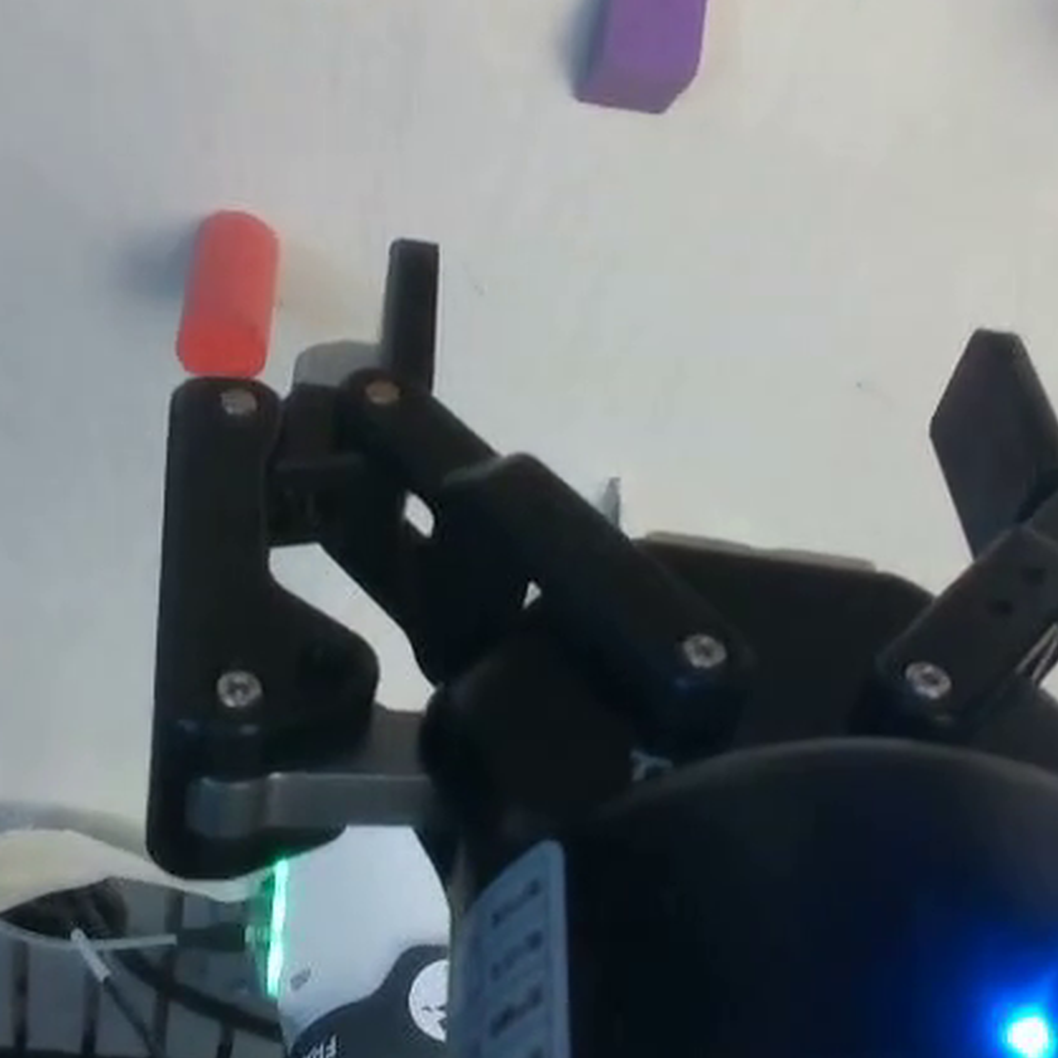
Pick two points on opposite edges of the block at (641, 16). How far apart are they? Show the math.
Real size ≈ 3.1 cm
Opposite edges: (600, 8), (704, 29)
Size in the image = sqrt((704 - 600)^2 + (29 - 8)^2) = 106 px
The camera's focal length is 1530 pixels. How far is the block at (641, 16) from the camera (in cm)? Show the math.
Depth = focal length * real size / size in the image = 1530 * 3.1 / 106 = 44.7 cm
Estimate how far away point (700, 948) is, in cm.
10.8
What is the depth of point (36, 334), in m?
0.552
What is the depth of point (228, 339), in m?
0.475
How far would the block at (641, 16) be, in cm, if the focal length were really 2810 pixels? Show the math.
Depth = focal length * real size / size in the image = 2810 * 3.1 / 106 = 82.2 cm
